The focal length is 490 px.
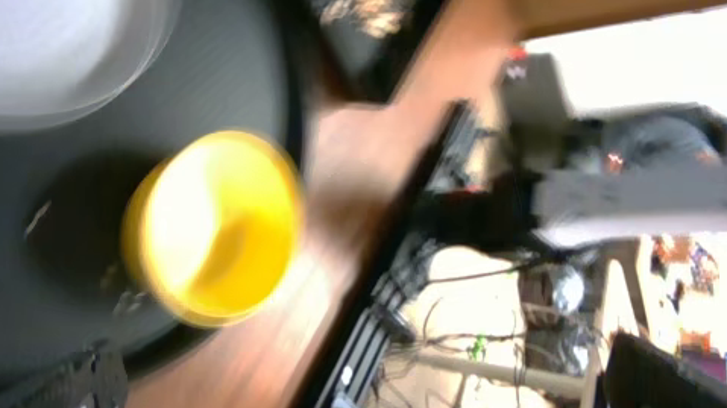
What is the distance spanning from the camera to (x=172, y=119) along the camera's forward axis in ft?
1.129

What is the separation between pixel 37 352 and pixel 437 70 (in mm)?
541

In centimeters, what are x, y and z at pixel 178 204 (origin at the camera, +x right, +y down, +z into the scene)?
(-12.8, 0.0, 34.1)

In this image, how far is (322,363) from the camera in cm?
46.9

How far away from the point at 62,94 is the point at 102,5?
0.064m

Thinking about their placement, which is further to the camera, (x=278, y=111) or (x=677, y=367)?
(x=278, y=111)

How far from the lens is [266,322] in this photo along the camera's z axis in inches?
16.29

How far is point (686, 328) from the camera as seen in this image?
293.2cm

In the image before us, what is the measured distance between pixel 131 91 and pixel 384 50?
1.011 ft

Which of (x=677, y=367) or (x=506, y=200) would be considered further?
(x=506, y=200)

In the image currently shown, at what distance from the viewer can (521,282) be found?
3203mm

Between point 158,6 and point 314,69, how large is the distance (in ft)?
0.528

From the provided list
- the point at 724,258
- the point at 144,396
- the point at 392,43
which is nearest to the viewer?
the point at 144,396

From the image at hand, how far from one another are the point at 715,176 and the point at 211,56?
39.6 centimetres

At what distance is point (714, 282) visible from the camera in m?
2.897

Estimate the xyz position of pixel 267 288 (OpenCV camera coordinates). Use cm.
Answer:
(-6.8, 6.0, 35.3)

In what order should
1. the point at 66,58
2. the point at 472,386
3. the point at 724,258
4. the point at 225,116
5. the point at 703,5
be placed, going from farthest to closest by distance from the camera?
1. the point at 724,258
2. the point at 472,386
3. the point at 703,5
4. the point at 225,116
5. the point at 66,58

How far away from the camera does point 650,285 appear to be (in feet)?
8.539

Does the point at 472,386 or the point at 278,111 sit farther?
the point at 472,386

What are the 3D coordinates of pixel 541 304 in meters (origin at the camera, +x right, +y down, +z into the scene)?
(1.113, 0.626, 3.088)

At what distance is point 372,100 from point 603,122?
2.207 metres

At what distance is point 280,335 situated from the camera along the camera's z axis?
0.426m

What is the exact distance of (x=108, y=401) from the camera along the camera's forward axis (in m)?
0.089
